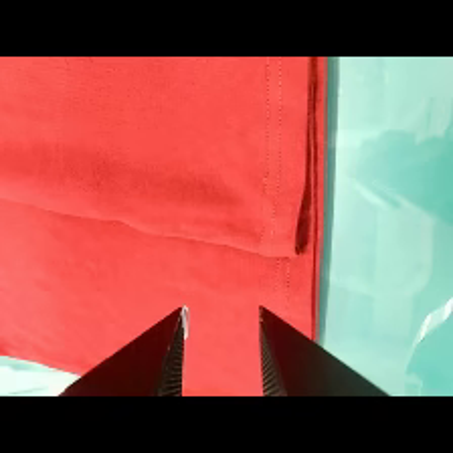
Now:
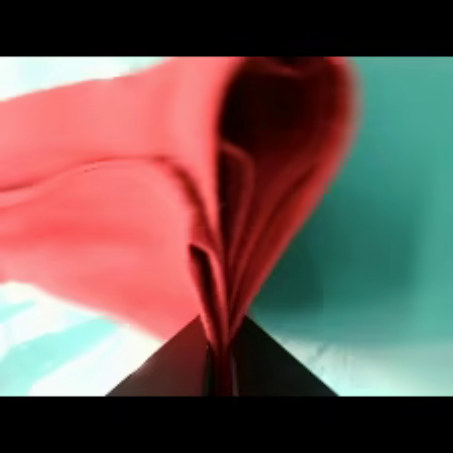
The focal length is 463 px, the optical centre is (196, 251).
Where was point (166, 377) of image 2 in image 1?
on the gripper
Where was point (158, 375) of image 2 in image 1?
on the gripper
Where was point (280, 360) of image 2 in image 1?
on the gripper
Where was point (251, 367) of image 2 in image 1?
on the gripper
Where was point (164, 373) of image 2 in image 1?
on the gripper
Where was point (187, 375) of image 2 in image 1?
on the gripper
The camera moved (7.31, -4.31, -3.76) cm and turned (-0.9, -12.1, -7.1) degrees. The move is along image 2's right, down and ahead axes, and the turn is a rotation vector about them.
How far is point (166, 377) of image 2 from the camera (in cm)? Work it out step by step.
Match in image 1: it moves with the camera, so can't triangulate
Depth: about 11.3 cm
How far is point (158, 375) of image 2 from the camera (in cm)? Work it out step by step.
Match in image 1: it moves with the camera, so can't triangulate
Depth: about 11.4 cm
